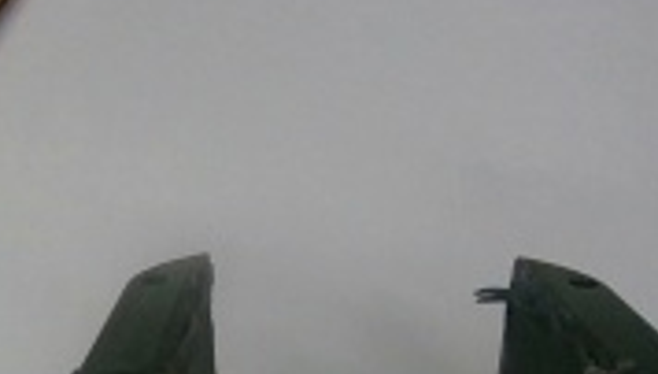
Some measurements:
the point at x=90, y=224 depth (from camera): 8.1 inches.
viewer distance to the point at x=64, y=283: 7.6 inches.
distance the point at x=319, y=164 to the point at x=64, y=283: 2.8 inches.
depth to the point at x=319, y=164: 8.3 inches.
farther target (the point at x=401, y=331, the point at x=186, y=101): The point at x=186, y=101.
